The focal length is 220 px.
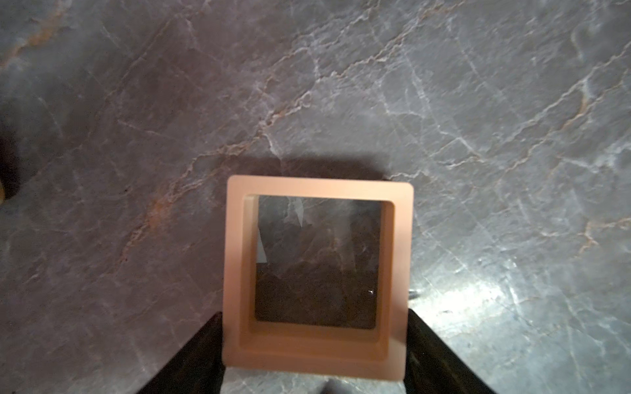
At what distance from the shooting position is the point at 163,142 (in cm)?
10.5

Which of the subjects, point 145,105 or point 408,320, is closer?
point 408,320

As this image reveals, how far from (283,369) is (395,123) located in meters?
0.104

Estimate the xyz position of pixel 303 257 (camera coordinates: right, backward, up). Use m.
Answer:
(-0.004, -0.102, -0.027)

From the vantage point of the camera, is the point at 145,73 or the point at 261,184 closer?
the point at 261,184

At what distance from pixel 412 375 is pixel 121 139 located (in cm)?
15.8

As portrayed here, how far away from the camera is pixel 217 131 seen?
104 mm

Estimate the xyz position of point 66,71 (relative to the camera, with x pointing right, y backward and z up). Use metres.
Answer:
(-0.120, -0.107, 0.057)

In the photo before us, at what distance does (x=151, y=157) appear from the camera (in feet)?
0.346

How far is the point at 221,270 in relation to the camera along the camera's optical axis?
0.104 meters

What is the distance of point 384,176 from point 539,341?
0.096 metres

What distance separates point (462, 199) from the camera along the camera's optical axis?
0.322 feet

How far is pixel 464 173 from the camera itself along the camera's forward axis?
9.8cm

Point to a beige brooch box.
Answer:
[319,186]

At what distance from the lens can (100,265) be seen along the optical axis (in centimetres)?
10.8

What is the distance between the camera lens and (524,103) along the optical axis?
3.78 inches

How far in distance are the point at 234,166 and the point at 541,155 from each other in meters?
0.137
